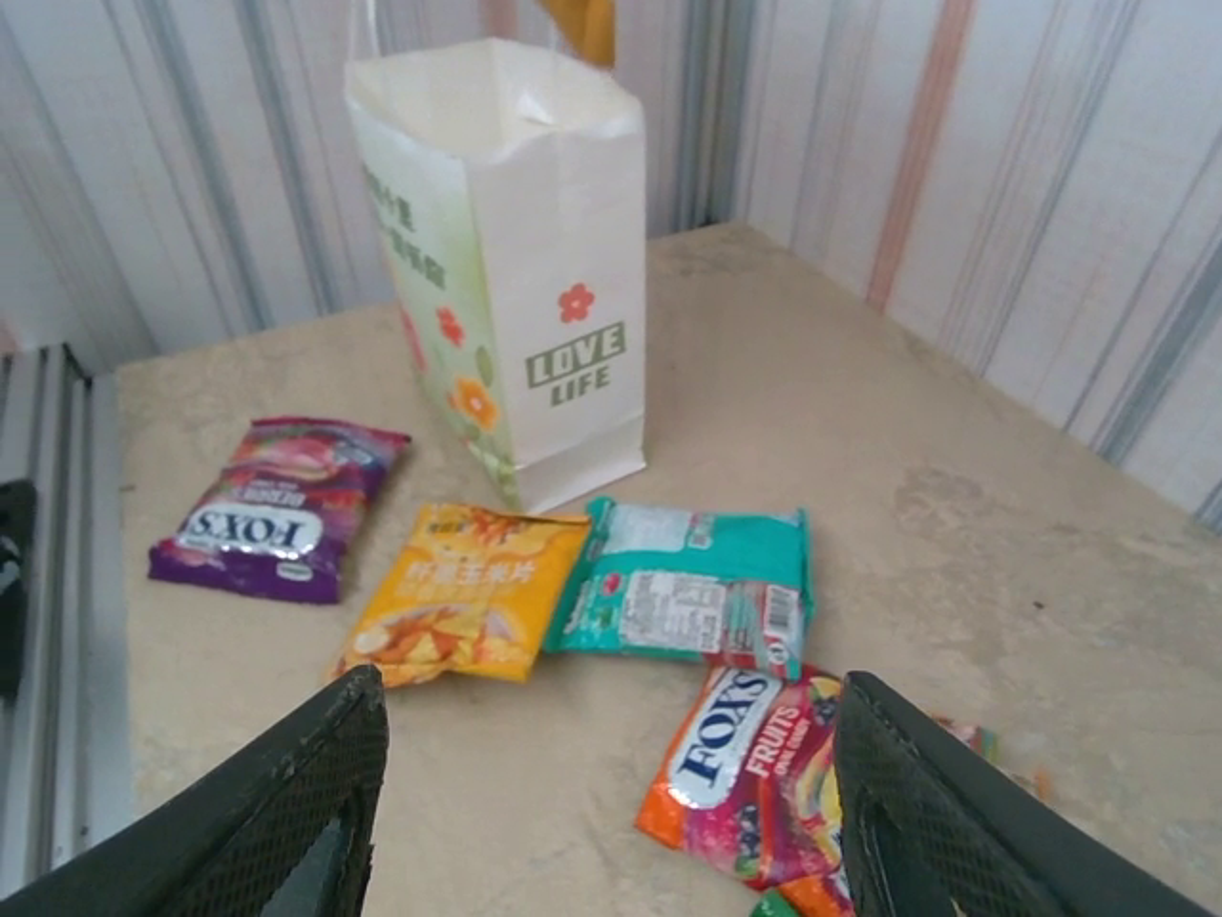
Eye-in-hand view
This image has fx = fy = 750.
1. To end up at the purple packet at (270, 533), should the orange packet at (464, 602) be nudged left or right?
Left
2. If the green packet at (669, 583) had to go to where the orange packet at (464, 602) is, what would the move be in the camera's left/right, up/down and forward/back directions?
Left: 0.124 m, down: 0.012 m and back: 0.001 m
3. Is the green packet at (669, 583) too wide to be grasped by fingers that can open only to 0.06 m?
Yes
